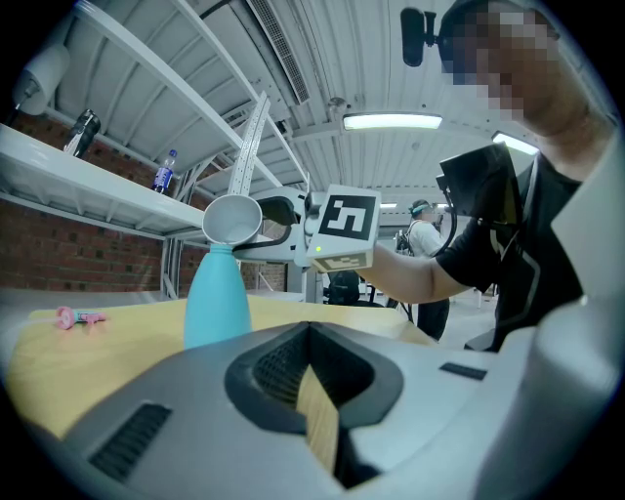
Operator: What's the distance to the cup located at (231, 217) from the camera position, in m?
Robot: 0.195 meters
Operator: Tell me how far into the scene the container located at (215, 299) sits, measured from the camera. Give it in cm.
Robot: 12.6 centimeters
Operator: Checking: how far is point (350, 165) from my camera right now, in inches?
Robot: 103.9 inches
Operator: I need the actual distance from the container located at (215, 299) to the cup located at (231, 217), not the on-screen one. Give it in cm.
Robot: 12.0 centimeters
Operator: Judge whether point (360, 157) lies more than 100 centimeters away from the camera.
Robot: Yep
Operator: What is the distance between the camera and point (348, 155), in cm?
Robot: 238.0 centimeters
